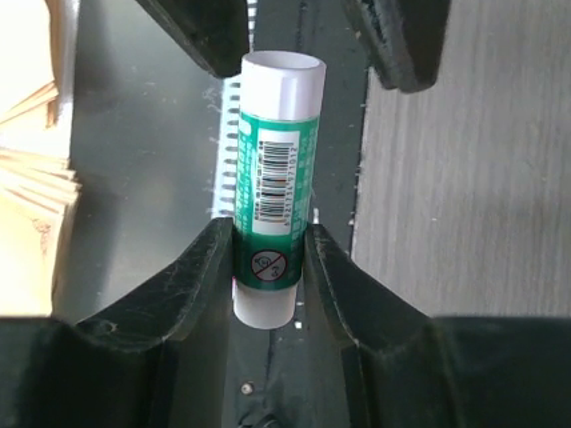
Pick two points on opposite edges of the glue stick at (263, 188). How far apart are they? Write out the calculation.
Actual size ≈ 1.8 cm
Edge pixels: (237, 187), (310, 192)
Size in pixels = √((310 - 237)² + (192 - 187)²) = 73 px
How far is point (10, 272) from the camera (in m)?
0.521
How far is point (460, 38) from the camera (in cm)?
36.3
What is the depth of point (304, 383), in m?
0.413
